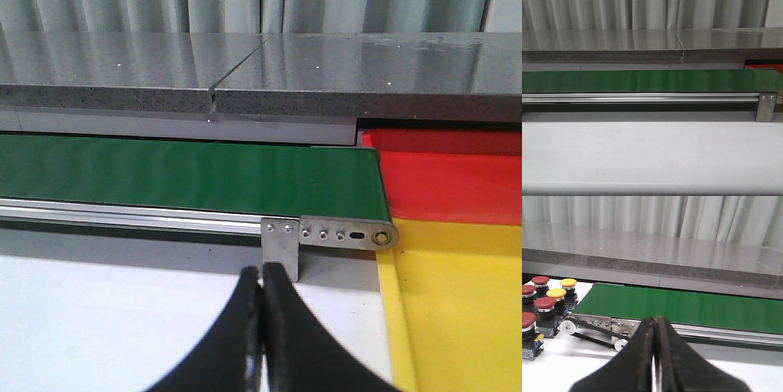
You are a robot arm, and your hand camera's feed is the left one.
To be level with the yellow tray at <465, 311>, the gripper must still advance 177 mm.
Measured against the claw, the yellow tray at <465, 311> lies right.
